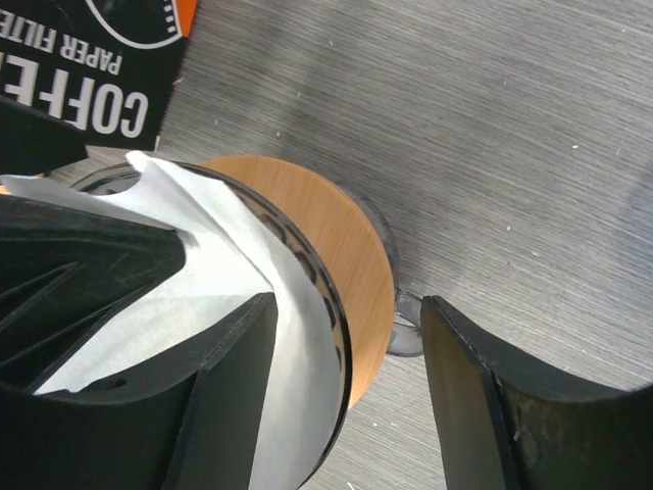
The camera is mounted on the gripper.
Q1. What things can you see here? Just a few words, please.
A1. Paper filter, clear dripper, wooden collar, filter package, gripper fingers, grey surface

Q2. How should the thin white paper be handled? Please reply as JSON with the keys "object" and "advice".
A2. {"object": "white paper filter", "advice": "Pinch it gently by the edge and avoid pulling hard, since thin paper can tear or crumple."}

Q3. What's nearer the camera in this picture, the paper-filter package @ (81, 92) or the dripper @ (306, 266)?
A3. The dripper

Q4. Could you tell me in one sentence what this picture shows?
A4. Black gripper fingers are at a white paper filter in a clear, round dripper with a wooden collar, on a grey wood-grain surface beside a dark package.

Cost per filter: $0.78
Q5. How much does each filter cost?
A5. Each filter costs $0.78.

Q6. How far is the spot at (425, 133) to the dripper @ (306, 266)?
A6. 17.1 centimeters

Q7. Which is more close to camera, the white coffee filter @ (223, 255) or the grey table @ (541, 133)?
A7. The white coffee filter

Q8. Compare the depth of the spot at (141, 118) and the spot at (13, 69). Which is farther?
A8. The spot at (141, 118)

